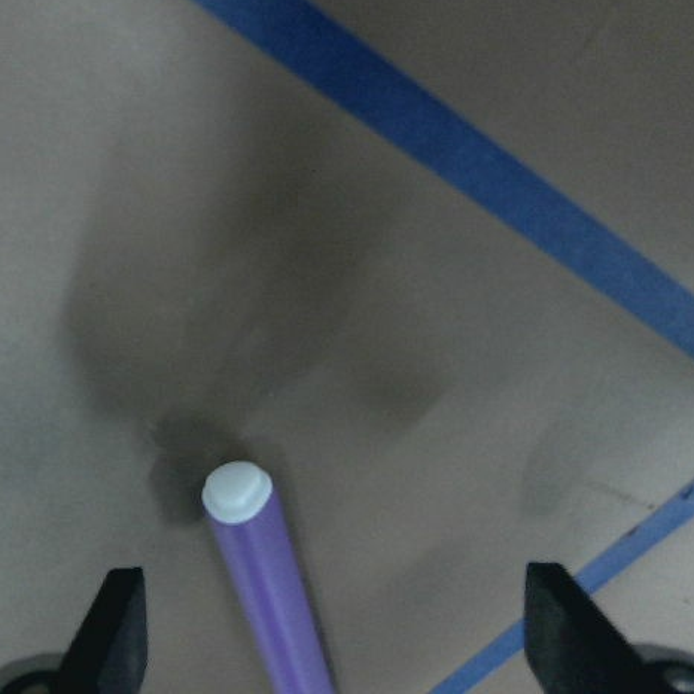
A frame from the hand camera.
* **fingertip-to-purple pen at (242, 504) displacement:** Left: 0.020 metres, up: 0.024 metres, back: 0.012 metres.
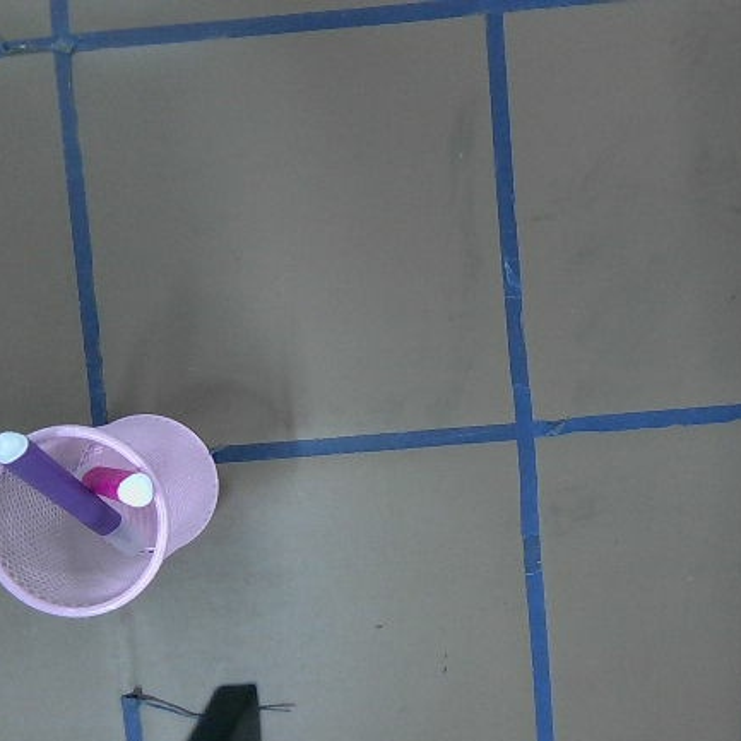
* **fingertip-to-purple pen at (21, 457) displacement:** Left: 0.194 metres, up: 0.016 metres, forward: 0.189 metres.
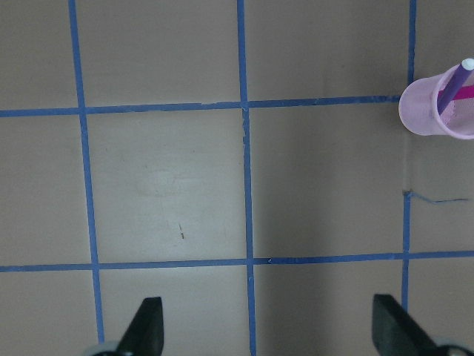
* **fingertip-to-purple pen displacement:** Right: 0.239 metres, up: 0.153 metres, forward: 0.247 metres.
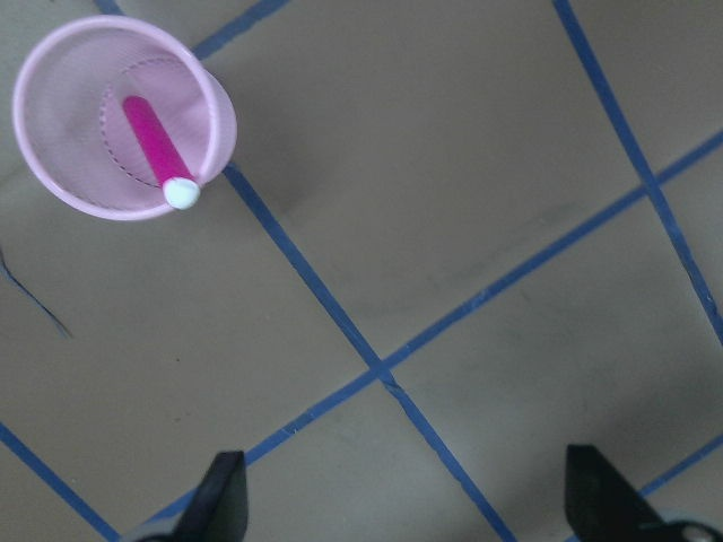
* **fingertip-to-pink pen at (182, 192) displacement:** Left: 0.092 metres, up: 0.084 metres, forward: 0.081 metres.
